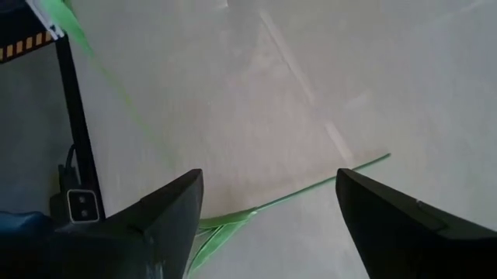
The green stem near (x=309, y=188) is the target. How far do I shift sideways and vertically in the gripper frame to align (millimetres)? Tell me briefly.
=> Move the gripper 67 mm right and 116 mm down.
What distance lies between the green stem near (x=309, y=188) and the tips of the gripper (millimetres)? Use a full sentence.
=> Measured at the fingertips, my distance to the green stem near (x=309, y=188) is 222 mm.
